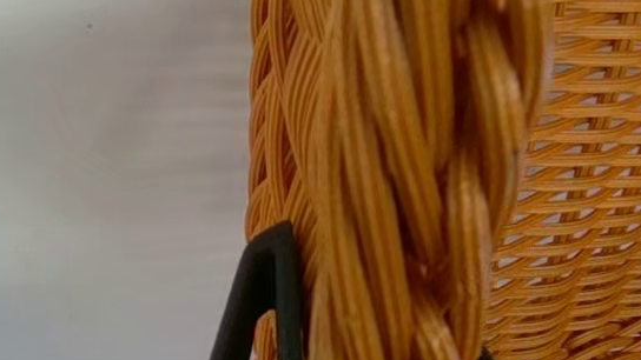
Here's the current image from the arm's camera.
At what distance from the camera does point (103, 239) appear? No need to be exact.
roughly 18 centimetres
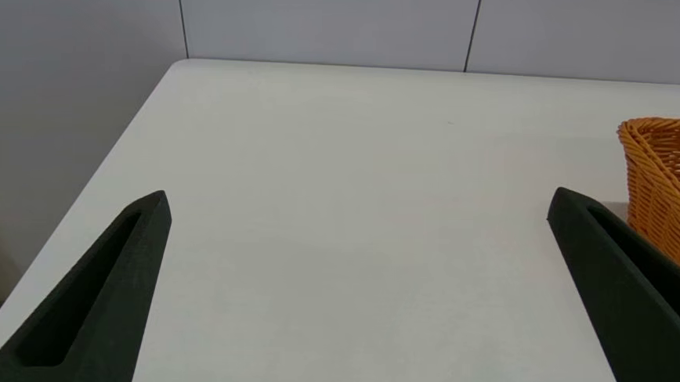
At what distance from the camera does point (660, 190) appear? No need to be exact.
roughly 37 centimetres
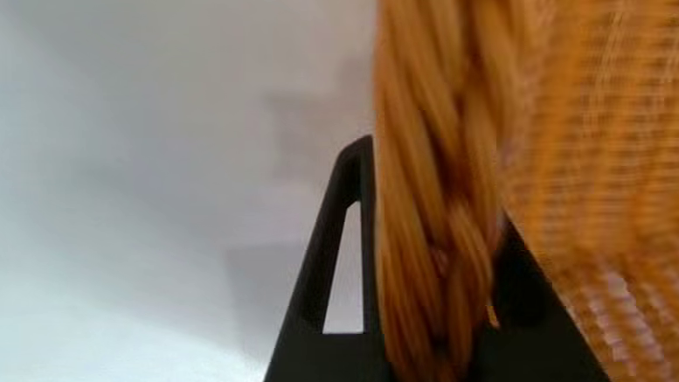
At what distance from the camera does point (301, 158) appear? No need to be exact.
roughly 16 centimetres
